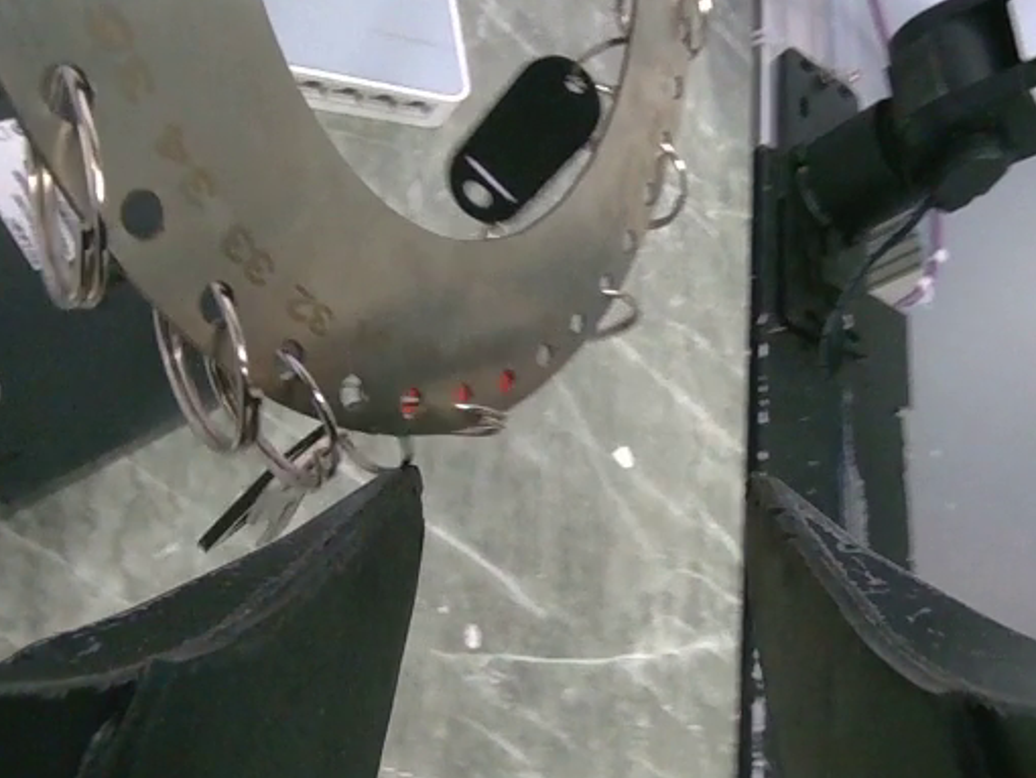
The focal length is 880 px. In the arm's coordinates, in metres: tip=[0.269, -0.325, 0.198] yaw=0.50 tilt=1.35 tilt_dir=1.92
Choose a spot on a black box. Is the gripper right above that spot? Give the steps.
Black box: pixel (37, 380)
Where the gripper would land: (288, 619)
Error right in the image ≈ -0.086 m
Error up in the image ≈ 0.053 m
Image right, in the arm's axes = (cos(yaw), sin(yaw)) = (cos(0.50), sin(0.50)) = (0.878, 0.479)
Image up, in the arm's axes = (-sin(yaw), cos(yaw)) = (-0.479, 0.878)
Move = error right × image right + error up × image up = -0.086 × (0.878, 0.479) + 0.053 × (-0.479, 0.878) = (-0.101, 0.005) m
Target = tip + move = (0.269, -0.325) + (-0.101, 0.005) = (0.168, -0.320) m
Length of the move = √((-0.101)² + 0.005²) = 0.101 m
Lined up (within 0.02 m)? 0.101 ≥ 0.02, so no
